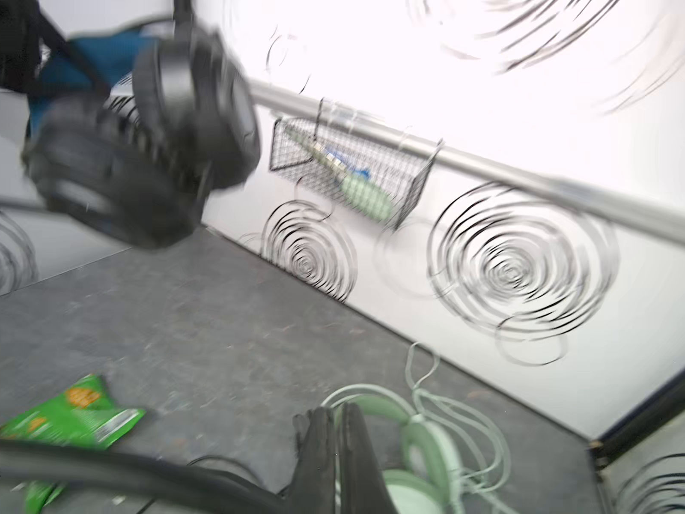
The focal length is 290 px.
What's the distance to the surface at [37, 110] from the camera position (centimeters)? 23 centimeters.
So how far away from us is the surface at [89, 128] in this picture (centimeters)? Around 16 centimeters.
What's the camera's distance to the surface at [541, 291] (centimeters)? I'd say 58 centimeters.
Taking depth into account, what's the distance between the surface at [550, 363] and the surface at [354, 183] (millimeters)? About 542 millimeters apart.
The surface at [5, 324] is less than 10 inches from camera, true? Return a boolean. false
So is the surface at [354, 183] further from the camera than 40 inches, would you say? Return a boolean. false
